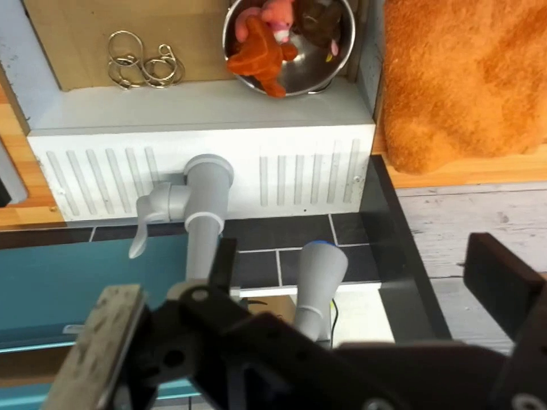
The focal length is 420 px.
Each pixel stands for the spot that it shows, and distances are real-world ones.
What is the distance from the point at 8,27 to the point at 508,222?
0.502 m

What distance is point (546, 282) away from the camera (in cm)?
12.0

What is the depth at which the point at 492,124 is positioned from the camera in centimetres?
37.0

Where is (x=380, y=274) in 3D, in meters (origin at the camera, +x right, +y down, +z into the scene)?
(0.104, 0.067, 0.403)

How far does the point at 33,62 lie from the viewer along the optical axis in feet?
1.322

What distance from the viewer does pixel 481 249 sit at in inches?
5.87

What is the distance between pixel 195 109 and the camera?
42.4 centimetres

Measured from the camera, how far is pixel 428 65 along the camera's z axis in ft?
1.056

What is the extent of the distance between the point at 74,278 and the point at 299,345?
13.77 inches

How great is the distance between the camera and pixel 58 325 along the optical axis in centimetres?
34.4

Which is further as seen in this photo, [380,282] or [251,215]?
[251,215]

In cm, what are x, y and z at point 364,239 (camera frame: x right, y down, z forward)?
(9.7, 3.6, 43.8)

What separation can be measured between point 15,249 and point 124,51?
0.735 feet

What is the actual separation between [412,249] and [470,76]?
0.496ft

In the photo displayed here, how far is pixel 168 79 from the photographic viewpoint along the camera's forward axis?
0.452m

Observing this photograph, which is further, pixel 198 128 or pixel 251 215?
pixel 251 215

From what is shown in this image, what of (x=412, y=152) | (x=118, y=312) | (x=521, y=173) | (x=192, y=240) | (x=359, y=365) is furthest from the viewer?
(x=521, y=173)

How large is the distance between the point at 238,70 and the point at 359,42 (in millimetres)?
136

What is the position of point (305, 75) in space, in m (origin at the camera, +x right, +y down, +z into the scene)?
(0.032, -0.131, 0.422)

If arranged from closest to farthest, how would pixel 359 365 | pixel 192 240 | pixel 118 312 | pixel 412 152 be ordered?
1. pixel 359 365
2. pixel 118 312
3. pixel 192 240
4. pixel 412 152

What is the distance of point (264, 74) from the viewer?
0.397 meters

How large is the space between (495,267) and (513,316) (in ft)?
0.056

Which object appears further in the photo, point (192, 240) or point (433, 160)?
point (433, 160)
